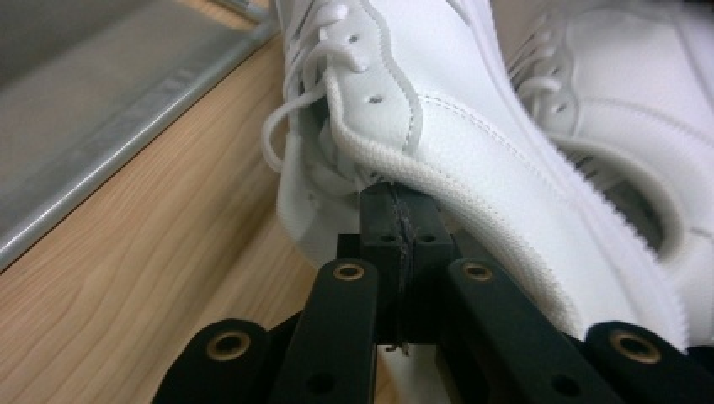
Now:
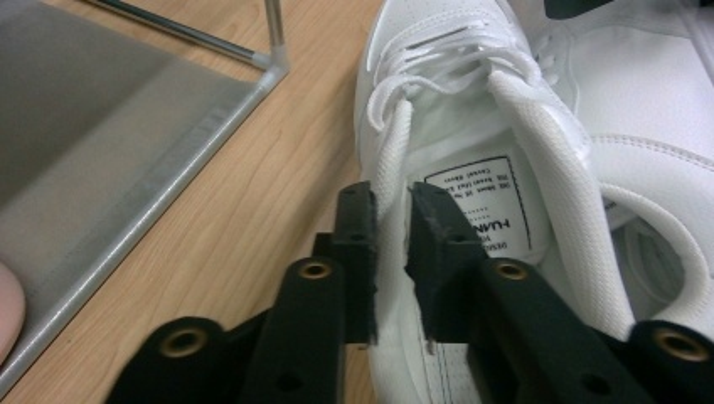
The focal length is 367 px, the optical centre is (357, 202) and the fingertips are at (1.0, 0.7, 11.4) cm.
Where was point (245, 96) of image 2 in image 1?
[237, 44]
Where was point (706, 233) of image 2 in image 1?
[686, 192]
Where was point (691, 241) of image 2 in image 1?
[673, 200]
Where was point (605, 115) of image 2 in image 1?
[601, 83]
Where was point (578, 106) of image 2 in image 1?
[576, 74]
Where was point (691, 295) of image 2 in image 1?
[670, 247]
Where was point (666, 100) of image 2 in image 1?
[655, 74]
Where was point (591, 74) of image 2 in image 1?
[589, 49]
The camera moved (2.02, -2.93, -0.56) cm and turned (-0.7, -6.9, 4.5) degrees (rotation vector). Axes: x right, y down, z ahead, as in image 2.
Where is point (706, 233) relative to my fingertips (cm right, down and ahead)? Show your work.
Same point in image 1: (686, 192)
Lens distortion: small
Without the rotation = (686, 192) rotated by (0.7, 6.9, -4.5) degrees = (774, 155)
Disparity in y = 155 - 233 = -78 px
Pixels from centre = 155 - 202 = -47 px
Depth = (focal length * move down - pixels from centre * move ahead) / disparity = (367 * (-2.93) - (-47) * (-0.56)) / (-78) = (-1075.31 - 26.32) / (-78) = -1101.63 / (-78) = 14.1 cm
Right of the camera: about 13.6 cm
Down from the camera: about 1.2 cm
From the fingertips = (right, down, depth) - fingertips = (13.6, 1.2, 14.1) - (1.0, 0.7, 11.4) = (12.6, 0.5, 2.7) cm
Between the fingers? no
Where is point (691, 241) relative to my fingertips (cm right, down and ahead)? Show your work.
Same point in image 1: (673, 200)
Lens distortion: small
Without the rotation = (673, 200) rotated by (0.7, 6.9, -4.5) degrees = (758, 165)
Disparity in y = 165 - 241 = -76 px
Pixels from centre = 165 - 202 = -37 px
Depth = (focal length * move down - pixels from centre * move ahead) / disparity = (367 * (-2.93) - (-37) * (-0.56)) / (-76) = (-1075.31 - 20.72) / (-76) = -1096.03 / (-76) = 14.4 cm
Right of the camera: about 13.3 cm
Down from the camera: about 1.6 cm
From the fingertips = (right, down, depth) - fingertips = (13.3, 1.6, 14.4) - (1.0, 0.7, 11.4) = (12.3, 0.9, 3.0) cm
Between the fingers? no
